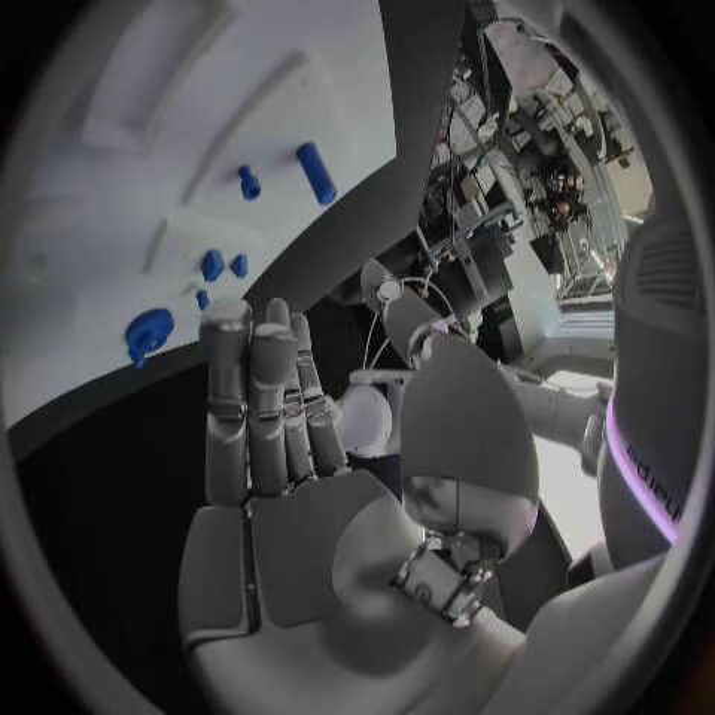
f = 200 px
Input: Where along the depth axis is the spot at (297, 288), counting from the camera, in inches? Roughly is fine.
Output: Depth: 18 inches.
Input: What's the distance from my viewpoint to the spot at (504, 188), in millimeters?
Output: The depth is 820 millimeters.
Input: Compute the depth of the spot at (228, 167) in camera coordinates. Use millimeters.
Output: 96 millimeters or so.
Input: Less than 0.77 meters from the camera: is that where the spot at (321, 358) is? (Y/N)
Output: N
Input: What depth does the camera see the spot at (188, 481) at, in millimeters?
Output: The depth is 486 millimeters.
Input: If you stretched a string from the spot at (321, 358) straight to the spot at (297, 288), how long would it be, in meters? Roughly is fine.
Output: It comes to 1.28 meters.
